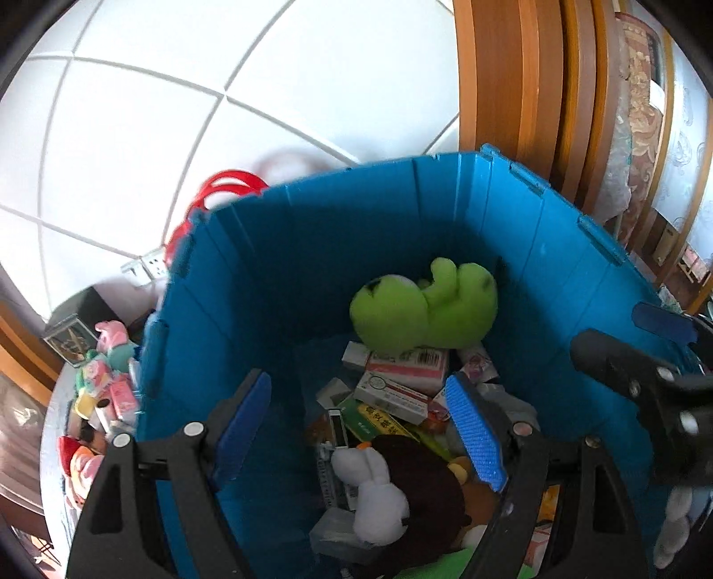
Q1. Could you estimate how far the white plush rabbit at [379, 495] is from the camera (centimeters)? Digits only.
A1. 22

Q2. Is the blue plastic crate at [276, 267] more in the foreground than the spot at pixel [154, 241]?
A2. Yes.

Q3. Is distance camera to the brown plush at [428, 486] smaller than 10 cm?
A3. No.

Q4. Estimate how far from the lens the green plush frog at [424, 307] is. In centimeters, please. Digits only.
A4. 33

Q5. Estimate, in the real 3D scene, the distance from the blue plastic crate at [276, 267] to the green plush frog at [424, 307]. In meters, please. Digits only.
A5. 0.21

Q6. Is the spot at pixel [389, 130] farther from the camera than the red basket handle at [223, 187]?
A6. Yes.

